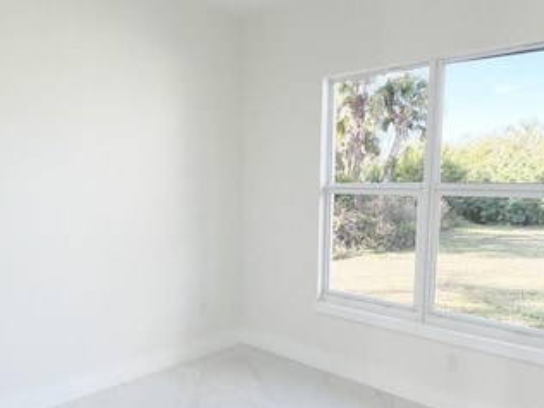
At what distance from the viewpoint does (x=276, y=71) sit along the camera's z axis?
3520 mm

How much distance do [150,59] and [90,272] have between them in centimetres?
148

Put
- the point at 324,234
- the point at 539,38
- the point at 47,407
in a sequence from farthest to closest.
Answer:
the point at 324,234
the point at 47,407
the point at 539,38

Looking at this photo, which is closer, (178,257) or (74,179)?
(74,179)

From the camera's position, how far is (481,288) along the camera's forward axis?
2.57 m

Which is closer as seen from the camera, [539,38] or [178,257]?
[539,38]

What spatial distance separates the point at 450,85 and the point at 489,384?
5.81ft

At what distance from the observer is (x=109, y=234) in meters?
3.05

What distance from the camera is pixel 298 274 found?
3406 mm

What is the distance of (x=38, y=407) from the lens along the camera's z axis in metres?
2.71

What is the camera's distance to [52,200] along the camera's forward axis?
2.80m

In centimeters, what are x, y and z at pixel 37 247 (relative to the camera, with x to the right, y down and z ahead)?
(-134, 27, 275)

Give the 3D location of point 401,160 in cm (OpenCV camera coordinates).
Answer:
(88, -28, 295)

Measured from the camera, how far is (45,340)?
109 inches

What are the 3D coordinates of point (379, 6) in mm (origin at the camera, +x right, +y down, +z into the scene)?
(702, -1246, 2895)

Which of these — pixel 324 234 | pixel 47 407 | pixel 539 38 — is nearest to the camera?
pixel 539 38

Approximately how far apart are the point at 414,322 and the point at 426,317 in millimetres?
84

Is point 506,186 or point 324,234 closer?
point 506,186

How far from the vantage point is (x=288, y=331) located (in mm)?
3472

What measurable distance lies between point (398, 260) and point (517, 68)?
1.35 meters

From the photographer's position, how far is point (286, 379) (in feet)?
9.99

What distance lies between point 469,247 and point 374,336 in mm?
868

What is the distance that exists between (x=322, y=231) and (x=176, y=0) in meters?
1.92
